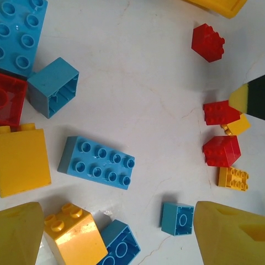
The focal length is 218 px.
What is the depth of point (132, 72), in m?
0.236
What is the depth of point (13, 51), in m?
0.147
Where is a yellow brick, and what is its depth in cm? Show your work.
Location: (19, 160)
Opposite edges: (15, 131), (23, 192)
Apparent span = sqrt((23 - 15)**2 + (192 - 131)**2) = 62 px
Actual span ~ 3.8 cm
Distance = focal length * actual span / apparent span = 218 * 3.8 / 62 = 13.4 cm
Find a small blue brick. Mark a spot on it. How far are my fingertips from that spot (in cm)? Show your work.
Where the fingertips would meet: pixel (118, 212), depth ~ 9.4 cm
Small blue brick: pixel (177, 218), depth ~ 23.9 cm
Forward = object depth - fingertip depth = 23.9 - 9.4 = 14.5 cm
Right of the fingertips ~ 6.8 cm
Down from the fingertips ~ 6.0 cm
Distance = sqrt(forward**2 + right**2 + down**2) = sqrt(14.5**2 + 6.8**2 + 6.0**2) = 17.1 cm
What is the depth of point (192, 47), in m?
0.302
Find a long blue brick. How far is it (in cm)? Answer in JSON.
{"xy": [96, 163], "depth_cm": 18.3}
